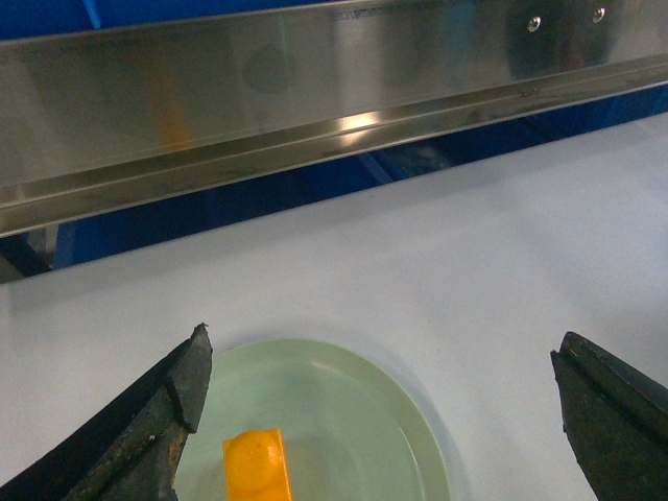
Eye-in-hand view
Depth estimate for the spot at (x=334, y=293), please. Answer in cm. Roughly 32.1 centimeters.
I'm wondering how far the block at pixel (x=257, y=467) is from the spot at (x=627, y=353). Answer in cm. Close to 27.5 centimeters.
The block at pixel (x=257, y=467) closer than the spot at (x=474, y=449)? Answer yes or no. yes
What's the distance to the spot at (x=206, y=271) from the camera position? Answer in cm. Roughly 32.6 centimeters.
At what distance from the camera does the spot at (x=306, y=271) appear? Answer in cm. Maybe 33.2 centimeters.
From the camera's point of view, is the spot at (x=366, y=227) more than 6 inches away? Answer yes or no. yes
